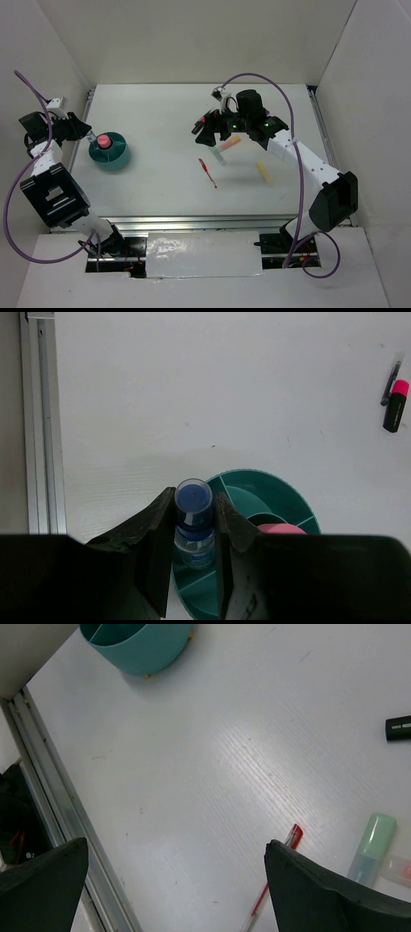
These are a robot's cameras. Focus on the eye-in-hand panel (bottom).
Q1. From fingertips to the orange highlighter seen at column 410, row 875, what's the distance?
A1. 27.1cm

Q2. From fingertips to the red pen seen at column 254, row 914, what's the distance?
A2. 25.0cm

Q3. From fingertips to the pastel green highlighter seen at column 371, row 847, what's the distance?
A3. 25.1cm

